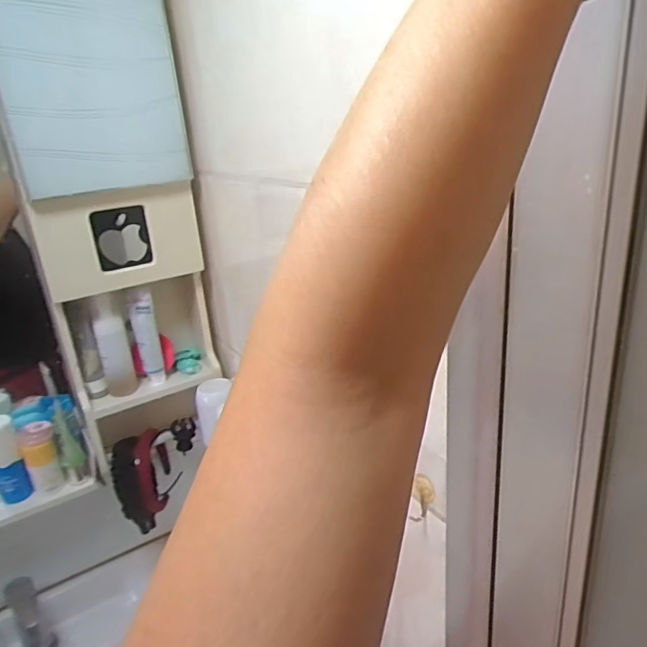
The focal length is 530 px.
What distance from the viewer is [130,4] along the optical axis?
3.747 ft

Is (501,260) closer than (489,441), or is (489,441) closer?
(501,260)

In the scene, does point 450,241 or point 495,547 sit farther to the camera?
point 495,547

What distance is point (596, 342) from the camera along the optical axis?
1.073 feet

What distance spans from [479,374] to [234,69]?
2.138 ft

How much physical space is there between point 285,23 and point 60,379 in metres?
0.711

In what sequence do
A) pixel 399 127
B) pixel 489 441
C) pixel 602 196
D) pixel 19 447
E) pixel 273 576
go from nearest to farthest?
1. pixel 273 576
2. pixel 399 127
3. pixel 602 196
4. pixel 489 441
5. pixel 19 447

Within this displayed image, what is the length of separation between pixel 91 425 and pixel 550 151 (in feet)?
2.525

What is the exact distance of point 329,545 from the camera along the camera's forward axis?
151mm

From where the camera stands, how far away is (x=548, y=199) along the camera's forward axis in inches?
13.17

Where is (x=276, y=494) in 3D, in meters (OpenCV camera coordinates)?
(-0.014, 0.049, 0.152)

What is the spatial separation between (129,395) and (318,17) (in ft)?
2.365

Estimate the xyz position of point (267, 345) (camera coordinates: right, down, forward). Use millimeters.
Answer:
(-18, 7, 168)

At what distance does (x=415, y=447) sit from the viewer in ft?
0.615

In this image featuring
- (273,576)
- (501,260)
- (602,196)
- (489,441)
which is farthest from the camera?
(489,441)

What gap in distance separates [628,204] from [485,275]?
104 millimetres

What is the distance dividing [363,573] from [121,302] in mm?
763

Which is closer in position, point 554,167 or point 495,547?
point 554,167

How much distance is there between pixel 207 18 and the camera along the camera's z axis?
0.779 m

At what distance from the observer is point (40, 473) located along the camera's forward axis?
85.1 centimetres

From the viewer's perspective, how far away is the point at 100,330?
83.8 centimetres

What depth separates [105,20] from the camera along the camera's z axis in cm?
105.7

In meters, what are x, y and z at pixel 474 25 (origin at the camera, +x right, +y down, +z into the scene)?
(0.048, -0.095, 0.170)
